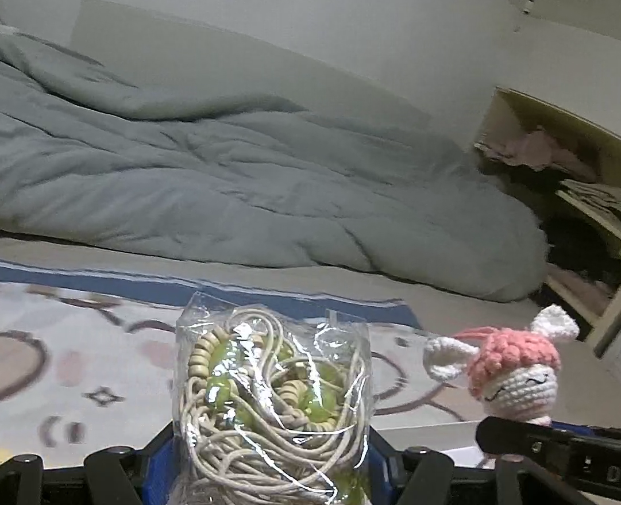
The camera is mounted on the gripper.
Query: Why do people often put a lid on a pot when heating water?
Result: A lid keeps the heat in, so the water boils faster.
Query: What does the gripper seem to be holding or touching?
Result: A clear plastic packet with cream cord and beads inside
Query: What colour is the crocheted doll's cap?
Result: Coral pink
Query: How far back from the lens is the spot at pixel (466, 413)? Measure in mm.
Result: It's 561 mm away.
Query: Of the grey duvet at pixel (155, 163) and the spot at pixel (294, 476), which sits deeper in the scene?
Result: That would be the grey duvet at pixel (155, 163).
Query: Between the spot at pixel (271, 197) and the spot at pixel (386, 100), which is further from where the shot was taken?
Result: Looks like the spot at pixel (386, 100).
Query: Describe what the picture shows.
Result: A clear plastic packet of cream cord and beads is in front of a robot gripper, with a small crocheted doll beside it, a bed with rumpled grey bedding behind, and shelves of folded cloth on the right.
